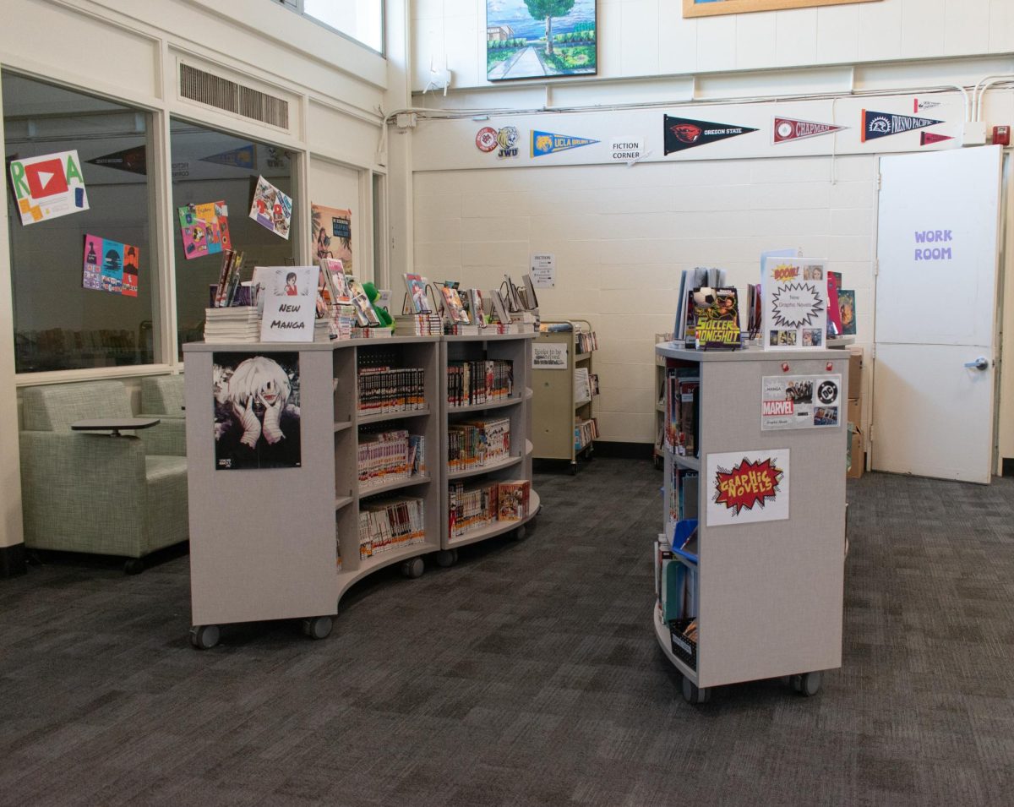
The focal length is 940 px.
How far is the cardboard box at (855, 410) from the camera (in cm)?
754.7
